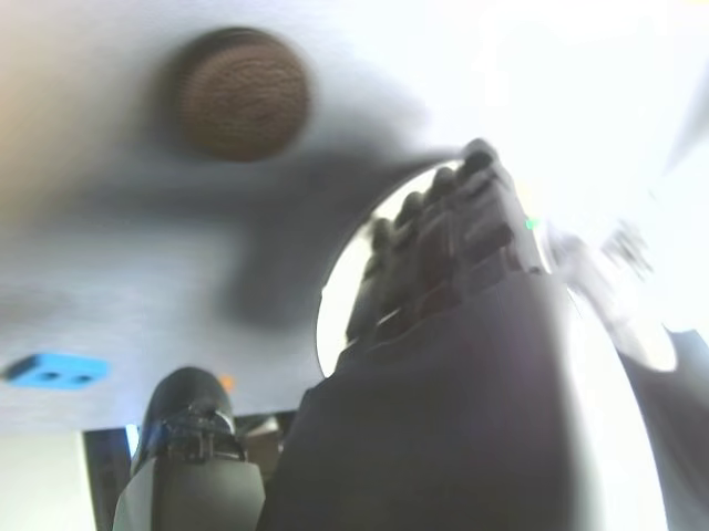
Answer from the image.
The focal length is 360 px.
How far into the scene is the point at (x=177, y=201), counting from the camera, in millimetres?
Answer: About 148 mm.
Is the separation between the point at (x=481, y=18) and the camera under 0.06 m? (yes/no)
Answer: No.
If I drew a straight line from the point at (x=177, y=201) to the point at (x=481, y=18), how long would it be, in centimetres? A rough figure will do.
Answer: About 14 cm.
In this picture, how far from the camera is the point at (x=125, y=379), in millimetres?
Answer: About 258 mm.
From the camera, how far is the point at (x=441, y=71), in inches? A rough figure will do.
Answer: About 6 in.
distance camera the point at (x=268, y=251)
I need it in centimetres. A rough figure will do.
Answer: About 21 cm.
